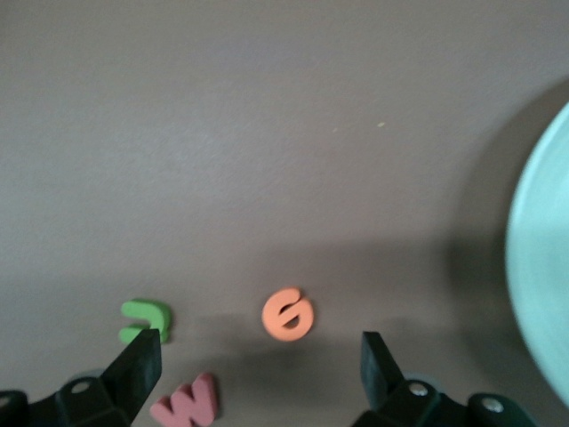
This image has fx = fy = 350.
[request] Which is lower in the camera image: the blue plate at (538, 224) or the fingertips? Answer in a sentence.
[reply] In the camera image, the fingertips appear lower than the blue plate at (538, 224).
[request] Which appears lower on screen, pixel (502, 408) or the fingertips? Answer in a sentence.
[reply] In the photo, pixel (502, 408) appears lower than the fingertips.
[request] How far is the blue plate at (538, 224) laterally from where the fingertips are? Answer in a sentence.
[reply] The left/right displacement of the blue plate at (538, 224) relative to the tool tip is 12.9 centimetres to the right.
